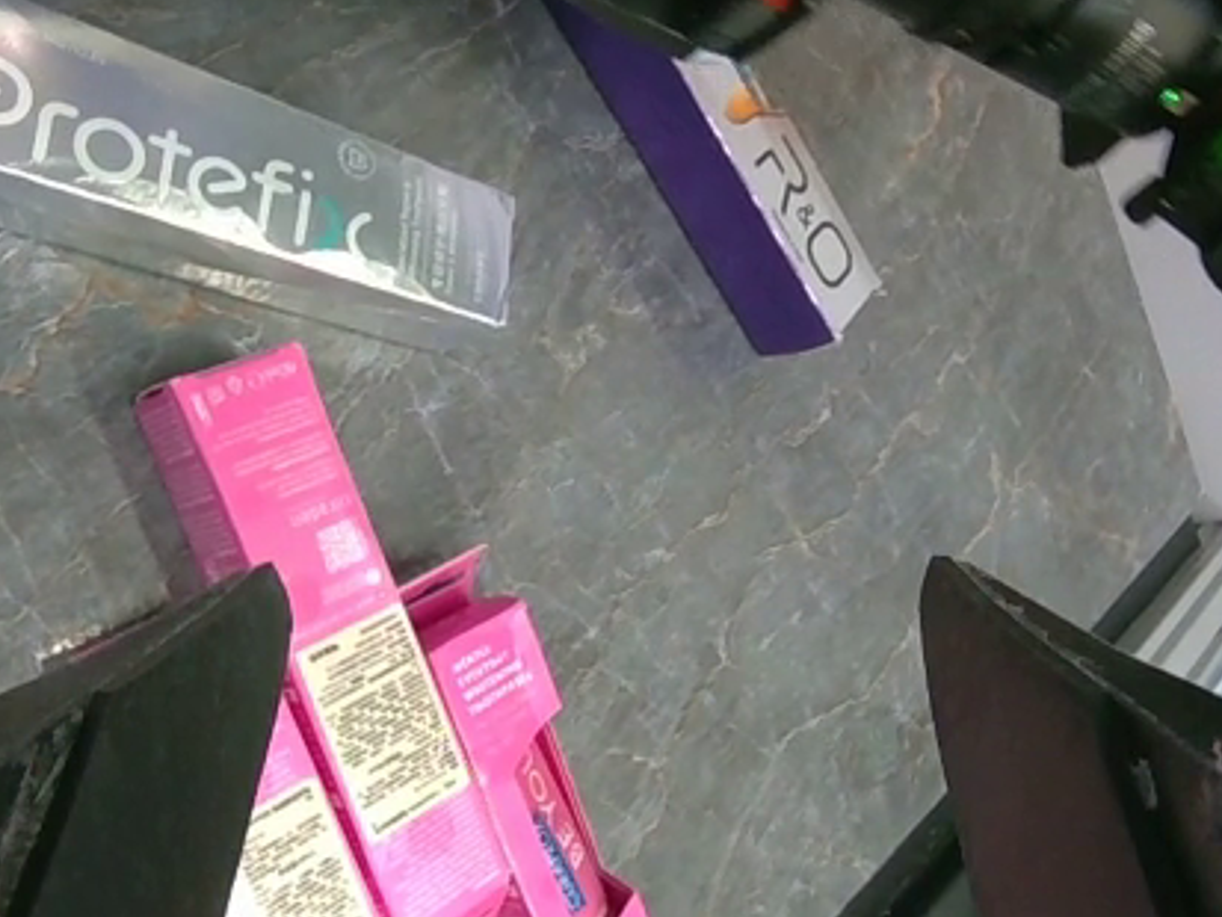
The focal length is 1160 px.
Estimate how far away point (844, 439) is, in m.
0.515
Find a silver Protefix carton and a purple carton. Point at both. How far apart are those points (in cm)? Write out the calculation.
Silver Protefix carton: pixel (10, 116), depth ~ 26.1 cm
Purple carton: pixel (747, 190), depth ~ 43.1 cm
Gap across the image ~ 18.8 cm
Depth gap = 43.1 - 26.1 = 17.0 cm
Distance = sqrt(gap across the image**2 + depth gap**2) = sqrt(18.8**2 + 17.0**2) = 25.3 cm
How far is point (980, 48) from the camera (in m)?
0.298
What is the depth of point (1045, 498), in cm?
62.8
